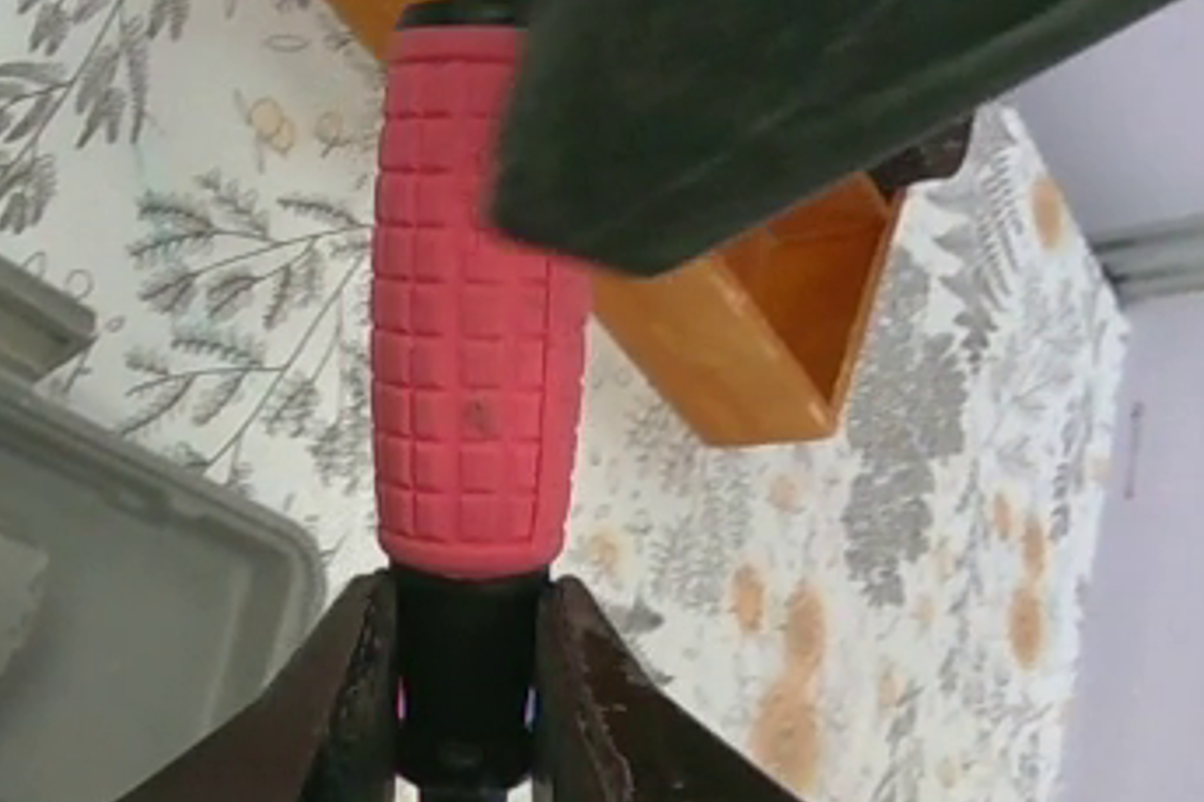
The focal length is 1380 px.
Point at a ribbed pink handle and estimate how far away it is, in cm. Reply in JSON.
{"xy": [477, 316], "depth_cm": 12.8}
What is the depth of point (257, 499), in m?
0.319
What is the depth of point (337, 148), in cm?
34.7
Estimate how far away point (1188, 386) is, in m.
0.753
